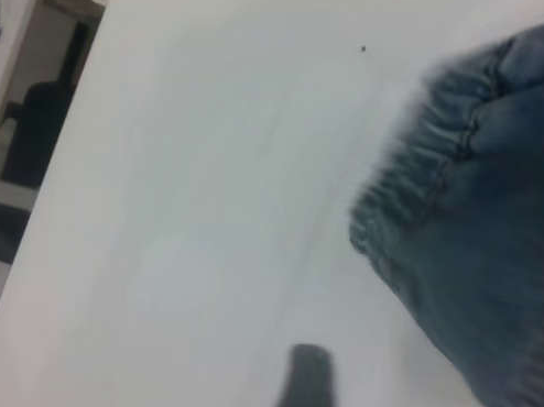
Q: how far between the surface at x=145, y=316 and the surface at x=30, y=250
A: 265 mm
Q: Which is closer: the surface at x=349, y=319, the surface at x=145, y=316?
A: the surface at x=349, y=319
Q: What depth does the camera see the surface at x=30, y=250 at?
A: 678 mm
